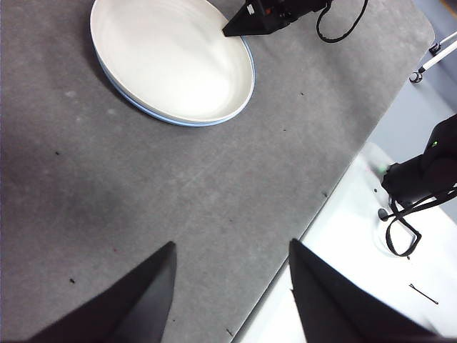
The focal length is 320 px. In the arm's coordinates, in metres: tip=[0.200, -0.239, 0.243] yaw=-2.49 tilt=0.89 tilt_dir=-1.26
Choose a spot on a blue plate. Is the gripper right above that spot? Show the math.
Blue plate: pixel (131, 100)
Spot straight below the gripper: (147, 302)
Error right in the picture ≈ -0.044 m
Error up in the picture ≈ 0.202 m
Picture right, in the arm's axes = (cos(yaw), sin(yaw)) = (cos(-2.49), sin(-2.49)) = (-0.795, -0.606)
Picture up, in the arm's axes = (-sin(yaw), cos(yaw)) = (0.606, -0.795)
Move = error right × picture right + error up × picture up = -0.044 × (-0.795, -0.606) + 0.202 × (0.606, -0.795) = (0.157, -0.134) m
Target = tip + move = (0.200, -0.239) + (0.157, -0.134) = (0.357, -0.373) m
Distance to move = √(0.157² + (-0.134)²) = 0.206 m
Lined up (within 0.02 m)? 0.206 ≥ 0.02, so no
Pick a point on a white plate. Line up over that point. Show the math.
White plate: pixel (171, 61)
Spot straight below the gripper: (147, 302)
Error right in the picture ≈ -0.006 m (measured in the arm's xy plane; from this camera angle, the point appears right of the landing spot)
Error up in the picture ≈ 0.281 m
Picture right, in the arm's axes = (cos(yaw), sin(yaw)) = (cos(-2.49), sin(-2.49)) = (-0.795, -0.606)
Picture up, in the arm's axes = (-sin(yaw), cos(yaw)) = (0.606, -0.795)
Move = error right × picture right + error up × picture up = -0.006 × (-0.795, -0.606) + 0.281 × (0.606, -0.795) = (0.175, -0.220) m
Target = tip + move = (0.200, -0.239) + (0.175, -0.220) = (0.375, -0.459) m
Distance to move = √(0.175² + (-0.220)²) = 0.281 m
Lined up already (within 0.02 m)? 0.281 ≥ 0.02, so no
